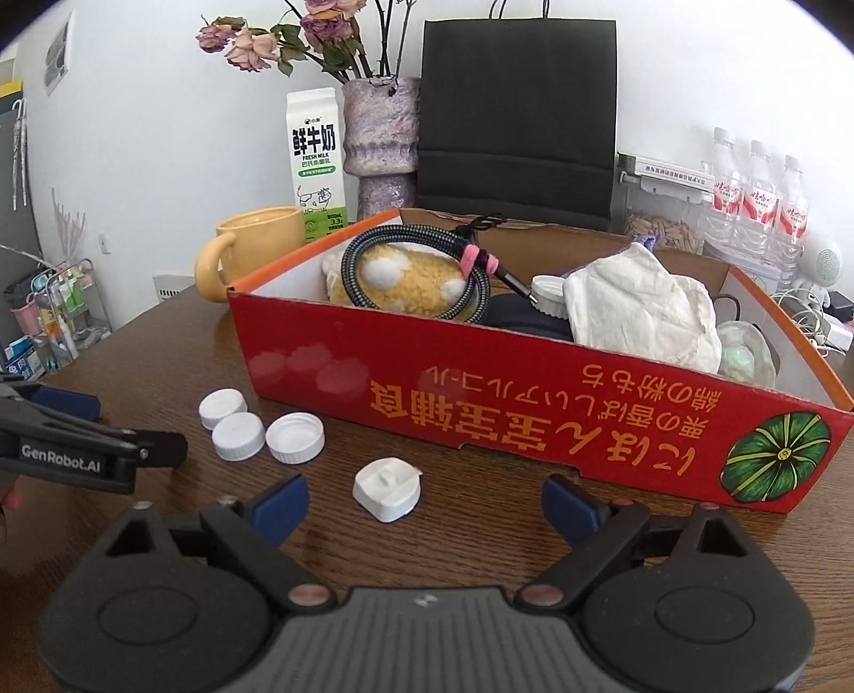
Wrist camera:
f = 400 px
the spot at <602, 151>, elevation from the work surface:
14 cm
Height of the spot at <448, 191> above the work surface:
7 cm
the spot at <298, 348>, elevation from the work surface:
4 cm
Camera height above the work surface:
14 cm
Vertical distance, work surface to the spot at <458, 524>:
0 cm
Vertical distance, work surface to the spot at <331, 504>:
0 cm
